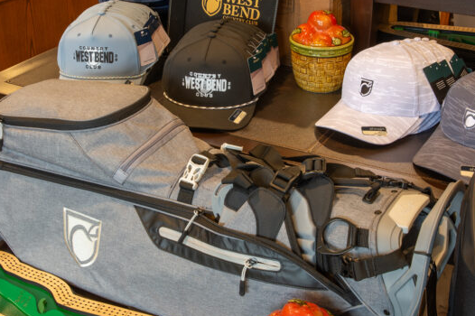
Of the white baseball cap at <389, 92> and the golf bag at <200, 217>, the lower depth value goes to the golf bag.
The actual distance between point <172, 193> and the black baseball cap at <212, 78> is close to forty-eight centimetres.
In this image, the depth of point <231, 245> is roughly one hundred forty-two centimetres.
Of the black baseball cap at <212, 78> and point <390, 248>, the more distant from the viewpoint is the black baseball cap at <212, 78>.
